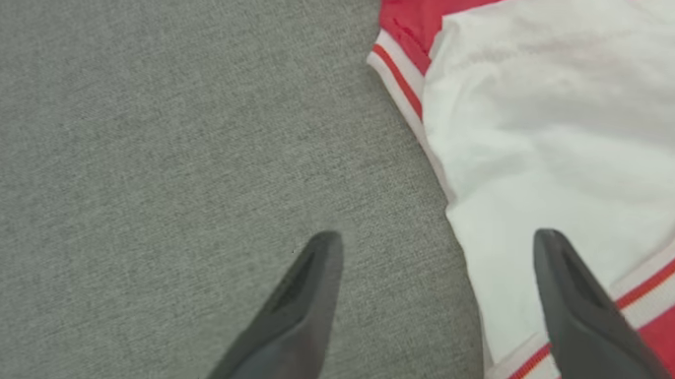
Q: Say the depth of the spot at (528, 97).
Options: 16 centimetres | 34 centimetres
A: 16 centimetres
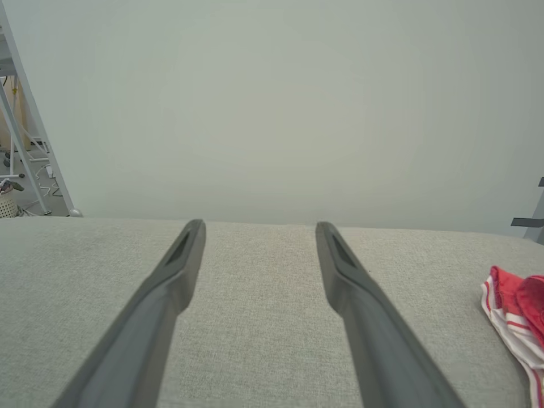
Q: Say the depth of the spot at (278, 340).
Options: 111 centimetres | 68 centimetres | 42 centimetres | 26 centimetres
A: 26 centimetres
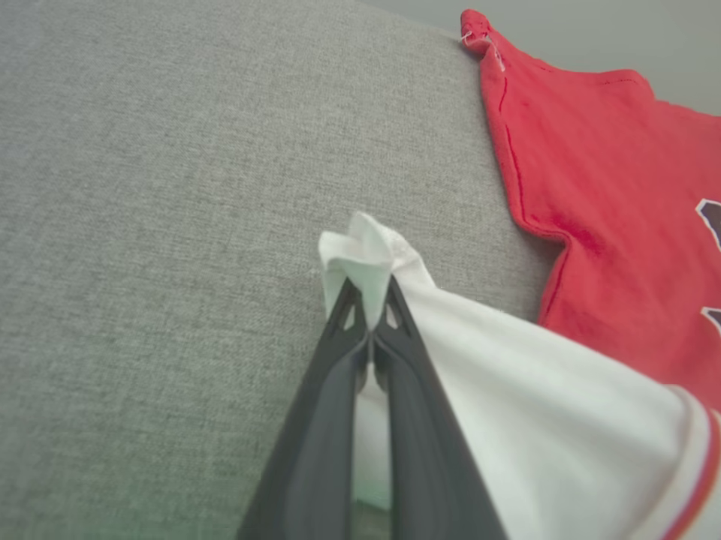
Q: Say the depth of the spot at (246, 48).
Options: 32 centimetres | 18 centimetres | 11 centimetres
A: 18 centimetres
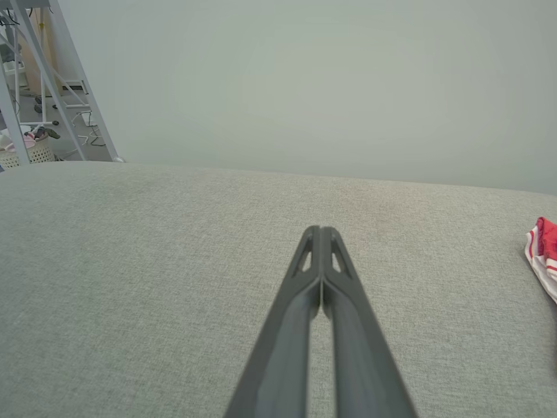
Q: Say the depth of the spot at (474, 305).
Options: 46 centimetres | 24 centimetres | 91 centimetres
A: 24 centimetres
